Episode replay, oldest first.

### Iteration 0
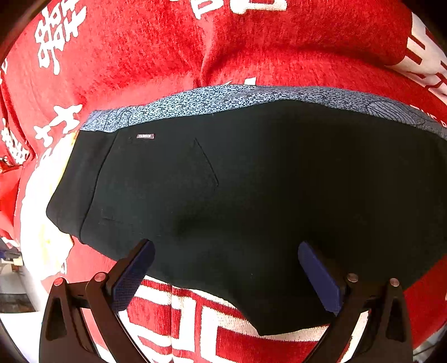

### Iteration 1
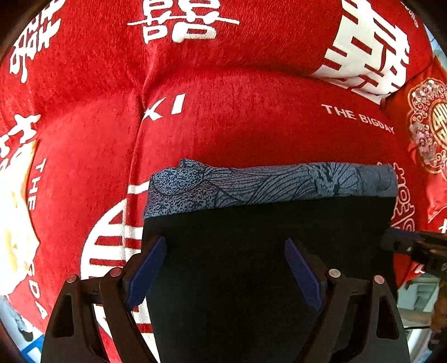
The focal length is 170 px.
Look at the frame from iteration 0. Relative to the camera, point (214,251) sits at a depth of 0.115 m.
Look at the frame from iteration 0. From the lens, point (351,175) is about 0.104 m away.
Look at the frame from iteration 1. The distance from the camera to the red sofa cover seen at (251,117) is 0.225 m.
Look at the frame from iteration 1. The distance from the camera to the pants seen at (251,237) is 0.104 m.
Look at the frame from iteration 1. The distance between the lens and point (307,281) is 0.070 m.
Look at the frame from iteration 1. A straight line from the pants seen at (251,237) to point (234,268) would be 0.022 m long.
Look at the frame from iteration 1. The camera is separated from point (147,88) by 0.241 m.
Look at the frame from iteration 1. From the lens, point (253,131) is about 0.218 m away.
